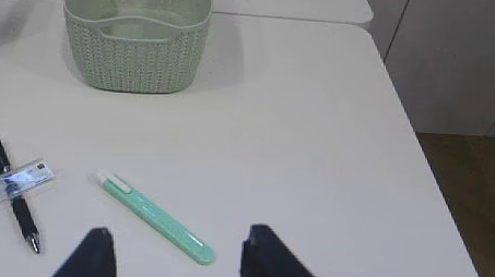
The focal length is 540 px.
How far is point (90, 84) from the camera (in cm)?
58.3
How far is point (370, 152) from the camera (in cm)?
53.9
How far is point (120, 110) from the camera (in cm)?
56.0
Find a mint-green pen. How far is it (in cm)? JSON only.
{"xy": [115, 185], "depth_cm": 46.5}
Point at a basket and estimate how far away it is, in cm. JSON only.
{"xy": [137, 3], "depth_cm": 71.2}
